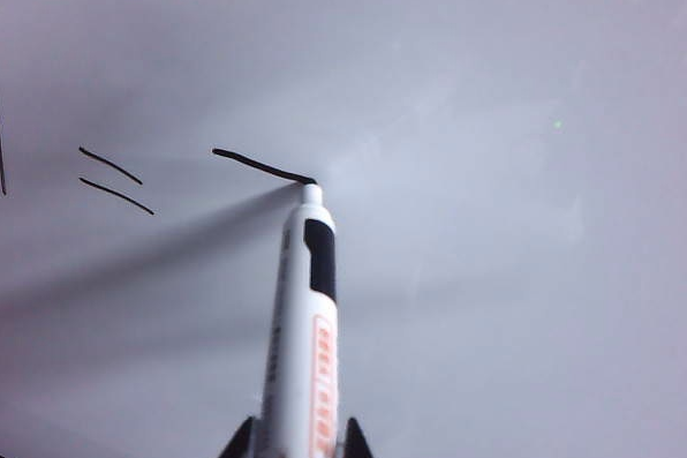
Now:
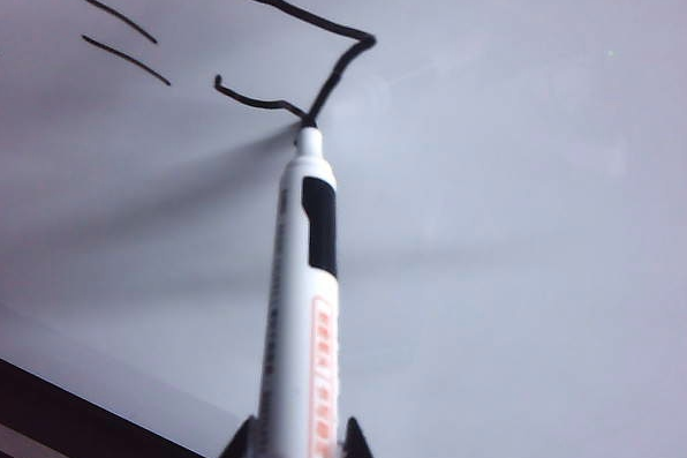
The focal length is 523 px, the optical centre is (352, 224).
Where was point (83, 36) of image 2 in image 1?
[79, 178]
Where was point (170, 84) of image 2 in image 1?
[153, 214]
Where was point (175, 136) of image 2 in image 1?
[157, 253]
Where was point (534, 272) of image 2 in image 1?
[463, 354]
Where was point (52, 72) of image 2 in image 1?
[52, 204]
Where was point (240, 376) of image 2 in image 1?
hidden
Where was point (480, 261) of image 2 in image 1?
[418, 346]
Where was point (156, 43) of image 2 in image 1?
[141, 184]
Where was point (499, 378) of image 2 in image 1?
[450, 447]
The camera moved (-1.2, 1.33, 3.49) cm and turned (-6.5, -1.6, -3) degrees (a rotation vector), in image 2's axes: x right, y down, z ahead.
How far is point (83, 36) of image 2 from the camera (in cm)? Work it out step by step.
Match in image 1: (79, 178)
Lens distortion: small
Without the rotation = (79, 178) rotated by (6.5, 1.6, 3) degrees = (97, 104)
Parallax in y = 104 - 36 = 68 px
Pixels from centre = 104 - 224 = -120 px
Depth = (focal length · move down - pixels from centre · move ahead) / parallax = (523 · 1.33 - (-120) · 3.49) / 68 = (695.59 - (-418.8)) / 68 = 1114.39 / 68 = 16.4 cm
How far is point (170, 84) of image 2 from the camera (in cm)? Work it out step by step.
Match in image 1: (153, 214)
Lens distortion: small
Without the rotation = (153, 214) rotated by (6.5, 1.6, 3) degrees = (170, 145)
Parallax in y = 145 - 84 = 61 px
Pixels from centre = 145 - 224 = -79 px
Depth = (focal length · move down - pixels from centre · move ahead) / parallax = (523 · 1.33 - (-79) · 3.49) / 61 = (695.59 - (-275.71)) / 61 = 971.3 / 61 = 15.9 cm
